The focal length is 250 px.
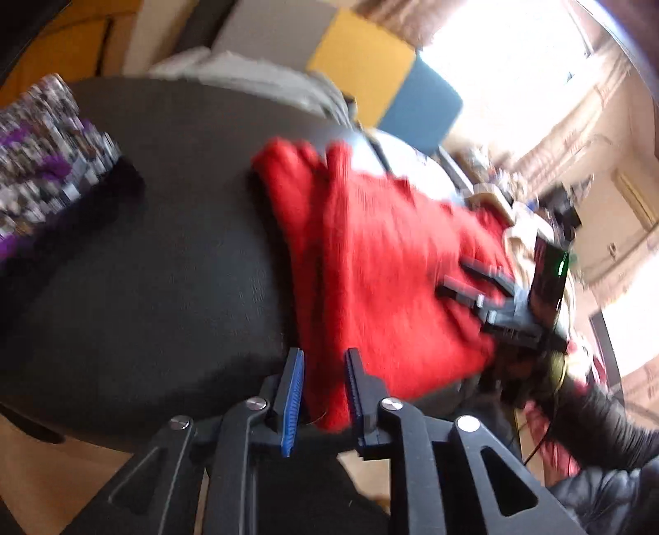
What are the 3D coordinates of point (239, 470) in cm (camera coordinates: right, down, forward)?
(-2.1, 4.5, 4.9)

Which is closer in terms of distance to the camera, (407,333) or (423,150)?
(407,333)

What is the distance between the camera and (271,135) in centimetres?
30.1

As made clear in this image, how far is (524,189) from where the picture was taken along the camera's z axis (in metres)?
1.24

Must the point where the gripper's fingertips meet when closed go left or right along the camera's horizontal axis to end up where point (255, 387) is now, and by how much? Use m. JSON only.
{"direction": "left", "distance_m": 0.040}

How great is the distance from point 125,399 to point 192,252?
108 millimetres

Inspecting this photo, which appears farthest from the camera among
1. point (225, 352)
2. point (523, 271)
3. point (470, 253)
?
point (523, 271)

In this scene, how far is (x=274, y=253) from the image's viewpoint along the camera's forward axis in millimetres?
195

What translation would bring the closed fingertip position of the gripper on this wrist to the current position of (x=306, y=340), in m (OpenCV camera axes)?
(-0.011, -0.002, 0.024)

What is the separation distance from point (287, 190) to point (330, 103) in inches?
27.46

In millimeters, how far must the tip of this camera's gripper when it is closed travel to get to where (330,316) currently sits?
24

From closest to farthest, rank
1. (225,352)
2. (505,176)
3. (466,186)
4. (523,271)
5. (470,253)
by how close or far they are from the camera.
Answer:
(225,352)
(470,253)
(523,271)
(466,186)
(505,176)

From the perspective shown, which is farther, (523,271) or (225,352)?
(523,271)

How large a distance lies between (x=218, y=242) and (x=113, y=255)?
8.0cm

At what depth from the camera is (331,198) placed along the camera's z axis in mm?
189

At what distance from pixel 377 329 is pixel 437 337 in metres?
0.06

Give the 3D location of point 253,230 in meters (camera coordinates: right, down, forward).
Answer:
(-0.057, -0.046, 0.197)

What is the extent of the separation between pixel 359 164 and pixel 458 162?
4.564ft

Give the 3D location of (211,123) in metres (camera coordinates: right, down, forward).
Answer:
(-0.146, -0.213, 0.257)

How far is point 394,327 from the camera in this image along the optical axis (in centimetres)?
18.0

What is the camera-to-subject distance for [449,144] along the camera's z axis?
4.274 ft

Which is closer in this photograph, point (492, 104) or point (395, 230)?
point (395, 230)

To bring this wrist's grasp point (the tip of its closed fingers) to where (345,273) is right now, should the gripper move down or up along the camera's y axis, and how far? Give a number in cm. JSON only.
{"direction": "up", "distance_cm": 4.3}

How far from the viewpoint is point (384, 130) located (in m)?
0.94

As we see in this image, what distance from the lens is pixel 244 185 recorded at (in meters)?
0.22

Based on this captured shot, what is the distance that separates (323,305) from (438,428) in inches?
4.01

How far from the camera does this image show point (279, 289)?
0.18m
